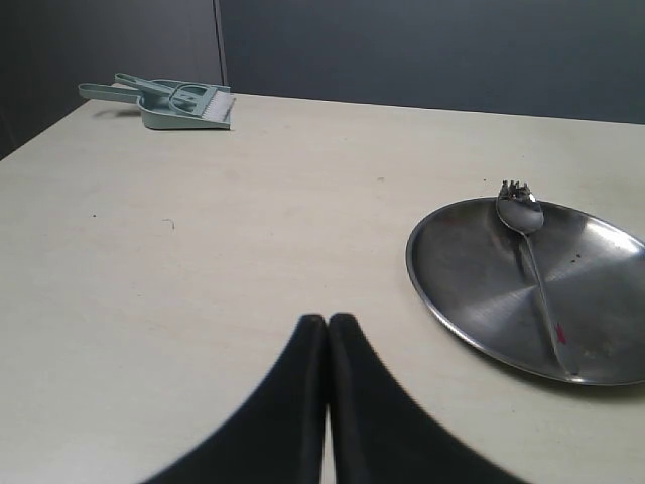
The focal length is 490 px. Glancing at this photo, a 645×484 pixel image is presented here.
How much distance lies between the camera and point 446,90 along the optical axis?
2.964 ft

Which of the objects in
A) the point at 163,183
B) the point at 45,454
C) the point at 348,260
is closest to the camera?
the point at 45,454

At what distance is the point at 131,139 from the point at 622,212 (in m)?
0.522

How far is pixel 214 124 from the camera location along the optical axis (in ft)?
1.981

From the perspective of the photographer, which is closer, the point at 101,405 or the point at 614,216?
the point at 101,405

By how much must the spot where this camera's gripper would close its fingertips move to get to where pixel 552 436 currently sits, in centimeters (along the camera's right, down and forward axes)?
(13.1, 9.2, 16.8)

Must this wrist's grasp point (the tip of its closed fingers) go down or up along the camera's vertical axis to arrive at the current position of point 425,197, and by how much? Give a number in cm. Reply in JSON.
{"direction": "up", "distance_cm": 5.4}

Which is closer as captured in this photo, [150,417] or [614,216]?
[150,417]

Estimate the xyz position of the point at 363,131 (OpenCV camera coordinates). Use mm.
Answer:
(52, -108, 607)

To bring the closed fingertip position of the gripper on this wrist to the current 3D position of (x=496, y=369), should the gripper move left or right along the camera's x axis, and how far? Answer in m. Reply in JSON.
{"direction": "right", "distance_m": 0.112}

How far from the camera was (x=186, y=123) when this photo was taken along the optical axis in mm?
598

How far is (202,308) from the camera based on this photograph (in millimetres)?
362

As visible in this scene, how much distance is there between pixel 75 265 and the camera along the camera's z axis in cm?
39.8

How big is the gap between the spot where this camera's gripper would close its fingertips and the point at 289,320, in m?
0.240

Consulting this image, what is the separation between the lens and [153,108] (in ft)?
2.001

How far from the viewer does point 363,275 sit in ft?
1.294

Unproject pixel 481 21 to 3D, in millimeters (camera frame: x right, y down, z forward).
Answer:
(266, -328, 829)

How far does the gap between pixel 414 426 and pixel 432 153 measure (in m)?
0.515

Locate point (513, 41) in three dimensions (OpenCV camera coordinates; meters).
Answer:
(0.321, -0.296, 0.835)

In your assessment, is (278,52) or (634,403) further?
(278,52)

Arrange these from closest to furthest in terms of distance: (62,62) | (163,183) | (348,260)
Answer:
(348,260) < (163,183) < (62,62)

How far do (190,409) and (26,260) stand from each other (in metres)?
0.207

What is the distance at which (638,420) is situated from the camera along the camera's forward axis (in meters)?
0.296

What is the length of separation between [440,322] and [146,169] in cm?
34.1

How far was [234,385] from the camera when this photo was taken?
31.0cm

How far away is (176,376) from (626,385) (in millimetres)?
283

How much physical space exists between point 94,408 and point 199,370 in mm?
62
